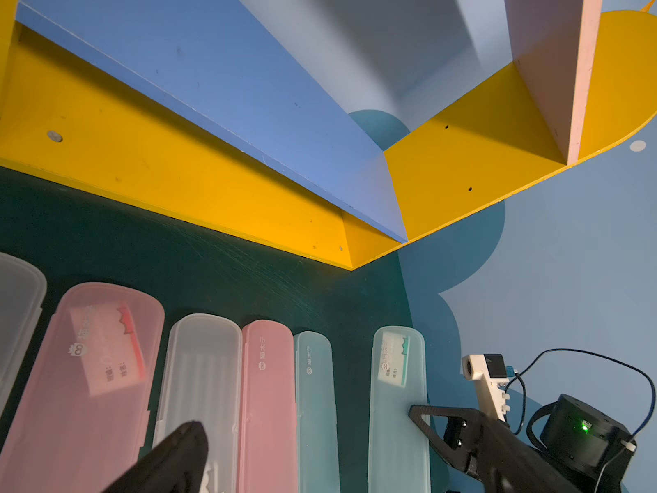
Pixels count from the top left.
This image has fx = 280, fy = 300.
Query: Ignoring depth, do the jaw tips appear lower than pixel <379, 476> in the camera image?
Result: No.
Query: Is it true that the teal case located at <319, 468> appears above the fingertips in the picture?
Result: No.
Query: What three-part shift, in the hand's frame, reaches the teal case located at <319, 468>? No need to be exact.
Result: Left: 3 cm, then down: 28 cm, then forward: 14 cm.
